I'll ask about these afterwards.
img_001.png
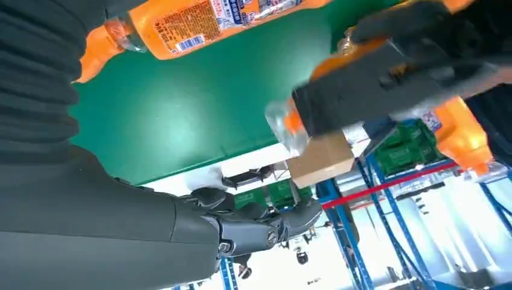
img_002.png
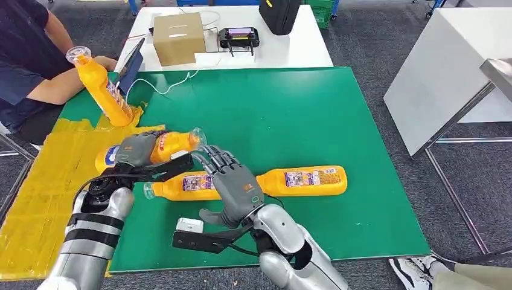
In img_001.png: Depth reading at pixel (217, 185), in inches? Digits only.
40.4
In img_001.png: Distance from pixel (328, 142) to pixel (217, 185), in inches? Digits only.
18.1
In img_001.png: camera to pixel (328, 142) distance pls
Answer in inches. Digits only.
33.0
